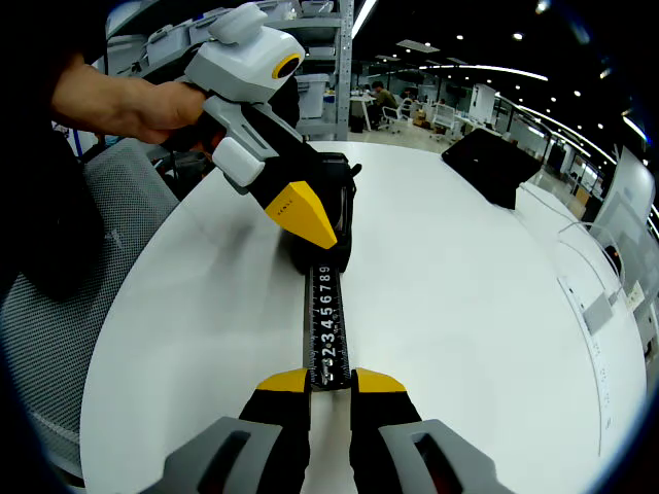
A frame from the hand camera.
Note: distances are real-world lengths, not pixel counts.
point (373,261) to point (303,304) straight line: 7.6 centimeters
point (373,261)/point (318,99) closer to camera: point (373,261)
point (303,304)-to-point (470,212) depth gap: 11.7 centimeters
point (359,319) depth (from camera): 15.7 centimeters
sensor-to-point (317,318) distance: 13.0 centimeters
